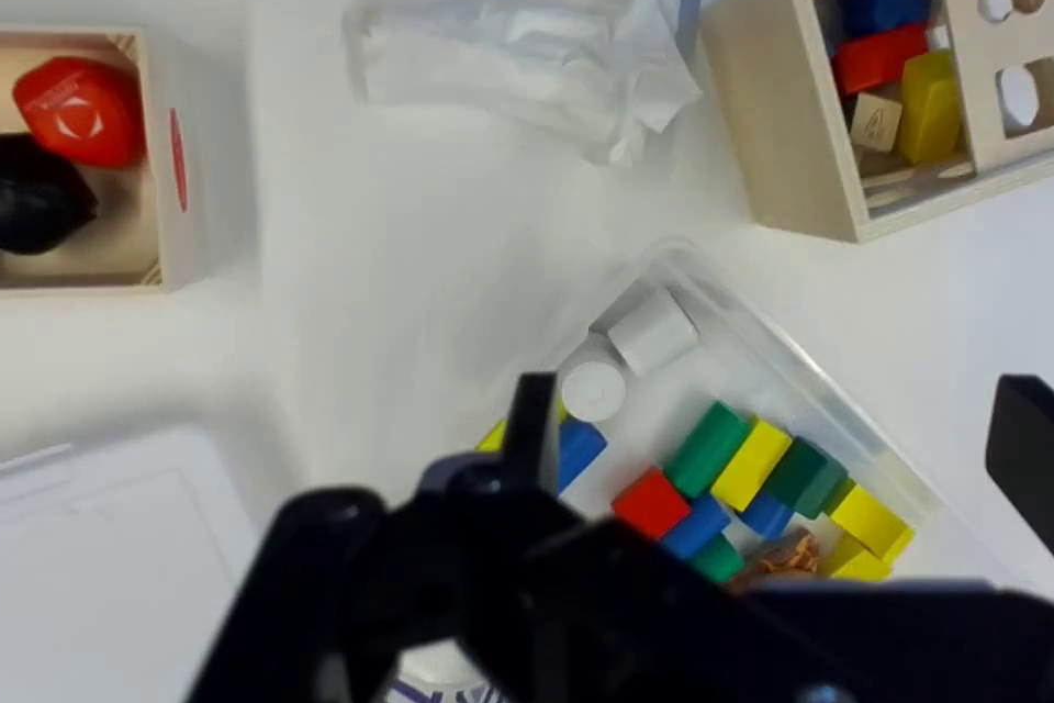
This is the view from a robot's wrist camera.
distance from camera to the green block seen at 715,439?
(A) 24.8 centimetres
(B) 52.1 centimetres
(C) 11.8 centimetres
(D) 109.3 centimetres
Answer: B
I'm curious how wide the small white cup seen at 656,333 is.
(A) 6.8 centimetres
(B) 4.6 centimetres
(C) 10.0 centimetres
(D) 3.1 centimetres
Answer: B
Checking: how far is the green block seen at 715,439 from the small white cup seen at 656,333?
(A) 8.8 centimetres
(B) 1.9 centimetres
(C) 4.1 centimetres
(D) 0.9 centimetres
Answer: A
